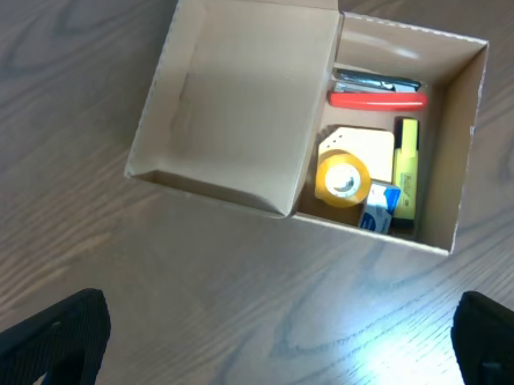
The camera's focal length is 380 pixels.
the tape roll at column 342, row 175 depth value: 0.395 m
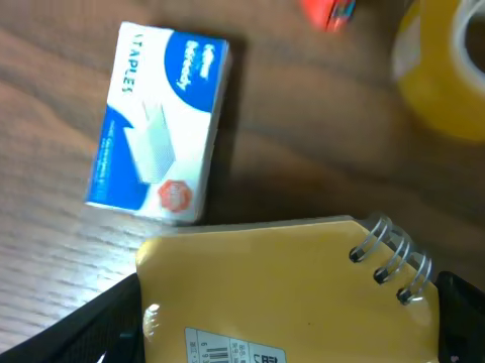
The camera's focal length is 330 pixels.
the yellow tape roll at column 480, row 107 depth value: 0.089 m
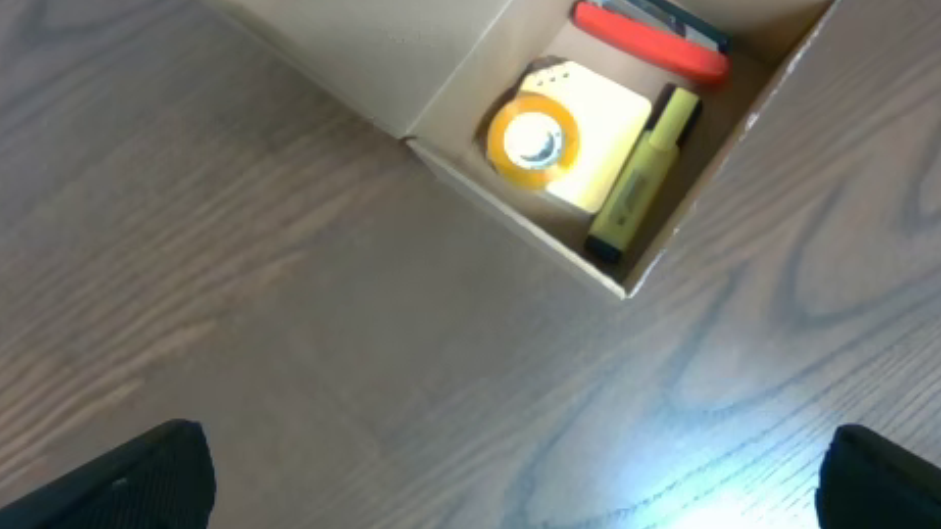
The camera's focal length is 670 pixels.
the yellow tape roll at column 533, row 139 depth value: 0.402 m
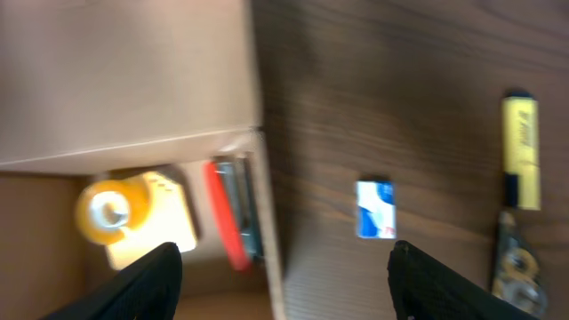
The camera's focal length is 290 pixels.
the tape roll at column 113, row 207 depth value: 0.256 m
